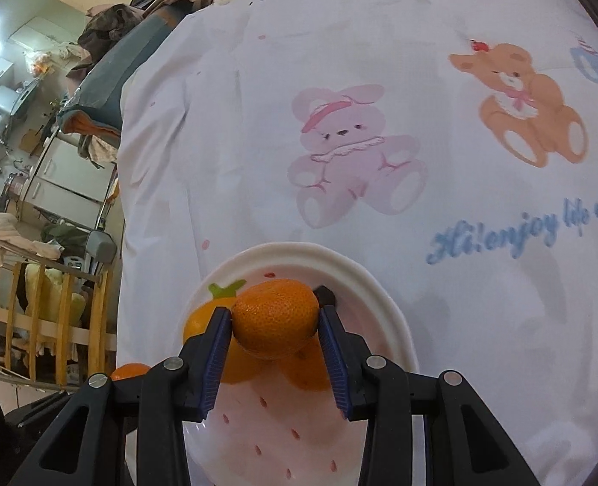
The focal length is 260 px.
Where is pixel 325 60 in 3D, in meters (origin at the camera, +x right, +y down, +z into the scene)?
(0.035, -0.205, 0.243)

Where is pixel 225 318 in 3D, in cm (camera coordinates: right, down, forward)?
(-3.2, 3.3, 10.7)

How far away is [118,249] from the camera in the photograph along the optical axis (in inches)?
59.24

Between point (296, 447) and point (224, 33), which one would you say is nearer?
point (296, 447)

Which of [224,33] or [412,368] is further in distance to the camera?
[224,33]

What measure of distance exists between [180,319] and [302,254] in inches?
5.20

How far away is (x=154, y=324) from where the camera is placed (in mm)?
234

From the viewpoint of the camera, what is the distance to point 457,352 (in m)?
0.117

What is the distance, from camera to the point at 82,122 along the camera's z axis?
299 mm

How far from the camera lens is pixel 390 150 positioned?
0.588 feet

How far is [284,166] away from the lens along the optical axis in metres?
0.225

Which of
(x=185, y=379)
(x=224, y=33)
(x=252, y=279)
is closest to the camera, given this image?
(x=185, y=379)

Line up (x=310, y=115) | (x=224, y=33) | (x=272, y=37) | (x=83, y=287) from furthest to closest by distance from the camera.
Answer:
(x=83, y=287)
(x=224, y=33)
(x=272, y=37)
(x=310, y=115)

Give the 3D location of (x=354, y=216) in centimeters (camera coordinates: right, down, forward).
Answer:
(3.9, -1.8, 18.0)

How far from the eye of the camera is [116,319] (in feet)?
4.170

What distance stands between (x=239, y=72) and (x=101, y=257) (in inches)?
69.46

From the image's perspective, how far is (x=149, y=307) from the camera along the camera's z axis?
0.242m

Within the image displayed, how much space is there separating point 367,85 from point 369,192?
0.374 feet

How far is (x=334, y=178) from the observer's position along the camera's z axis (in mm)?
198

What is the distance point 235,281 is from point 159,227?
5.20 inches

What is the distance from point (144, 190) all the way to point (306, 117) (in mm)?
232

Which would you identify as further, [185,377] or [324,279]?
[324,279]

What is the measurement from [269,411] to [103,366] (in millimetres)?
1392
